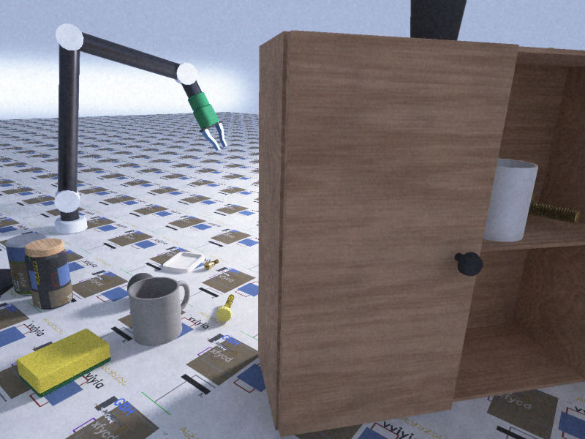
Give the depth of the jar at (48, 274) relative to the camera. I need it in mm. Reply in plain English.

Estimated at 745 millimetres.

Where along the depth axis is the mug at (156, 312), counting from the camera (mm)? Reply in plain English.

I'd estimate 655 millimetres.

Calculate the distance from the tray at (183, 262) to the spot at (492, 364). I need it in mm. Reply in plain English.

They're about 688 millimetres apart.

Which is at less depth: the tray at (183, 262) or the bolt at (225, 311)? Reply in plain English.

The bolt, I think.

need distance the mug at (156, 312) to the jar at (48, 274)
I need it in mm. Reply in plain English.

252 millimetres or so.

